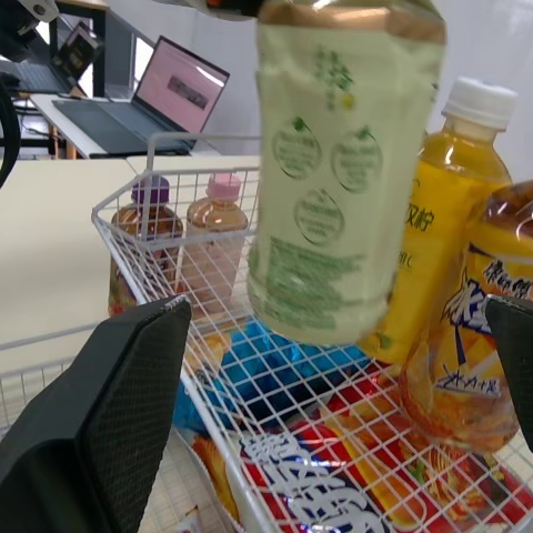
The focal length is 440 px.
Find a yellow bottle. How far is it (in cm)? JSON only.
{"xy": [462, 169], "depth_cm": 21.0}
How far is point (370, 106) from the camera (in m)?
0.137
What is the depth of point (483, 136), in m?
0.211
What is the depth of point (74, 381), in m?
0.063
